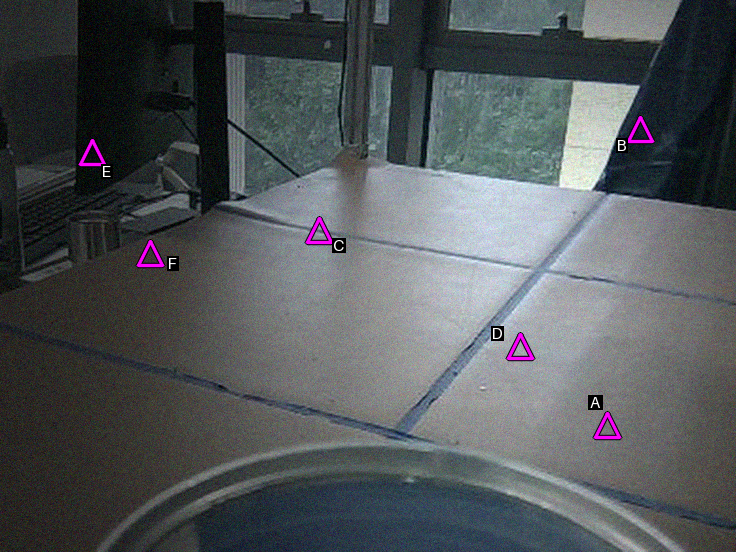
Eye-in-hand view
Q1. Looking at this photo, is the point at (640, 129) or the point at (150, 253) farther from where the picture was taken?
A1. For the point at (640, 129) versus the point at (150, 253), the deeper object is the point at (640, 129).

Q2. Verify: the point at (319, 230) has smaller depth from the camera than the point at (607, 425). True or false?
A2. False

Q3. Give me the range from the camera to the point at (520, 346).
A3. The point at (520, 346) sits 72.9cm from the camera.

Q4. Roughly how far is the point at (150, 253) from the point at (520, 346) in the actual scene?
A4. distance from the point at (150, 253) to the point at (520, 346) is roughly 39.7cm

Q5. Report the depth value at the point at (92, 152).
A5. From the viewpoint of this photo, the point at (92, 152) is 97.0cm away.

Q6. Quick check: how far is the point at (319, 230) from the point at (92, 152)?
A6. Measured in 3D, the distance from the point at (319, 230) to the point at (92, 152) is 26.8cm.

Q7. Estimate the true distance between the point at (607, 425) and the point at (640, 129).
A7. The distance of the point at (607, 425) from the point at (640, 129) is about 185.9cm.

